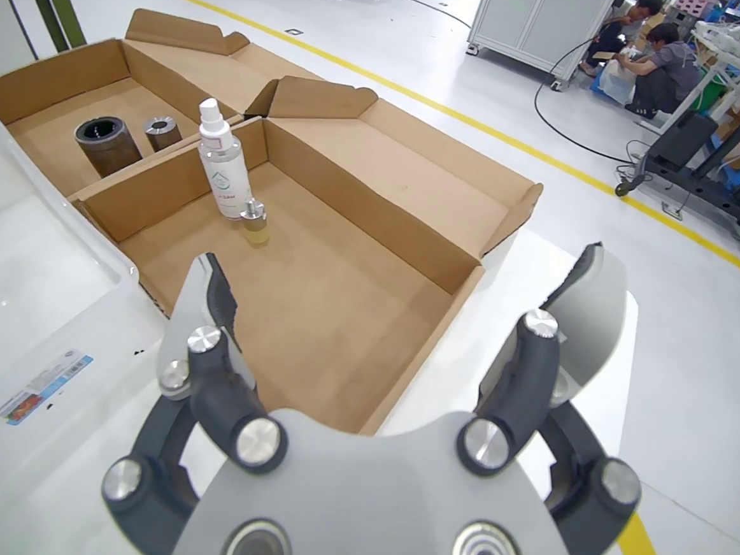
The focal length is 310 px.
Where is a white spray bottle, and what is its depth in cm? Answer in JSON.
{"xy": [221, 163], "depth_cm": 30.4}
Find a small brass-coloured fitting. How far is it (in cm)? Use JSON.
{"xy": [256, 223], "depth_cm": 32.7}
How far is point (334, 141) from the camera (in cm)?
41.3
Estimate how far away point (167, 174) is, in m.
0.33
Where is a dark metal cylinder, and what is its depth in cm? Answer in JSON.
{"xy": [108, 146], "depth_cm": 32.4}
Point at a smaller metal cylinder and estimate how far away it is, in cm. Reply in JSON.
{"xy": [162, 133], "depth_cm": 36.9}
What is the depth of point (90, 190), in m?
0.28
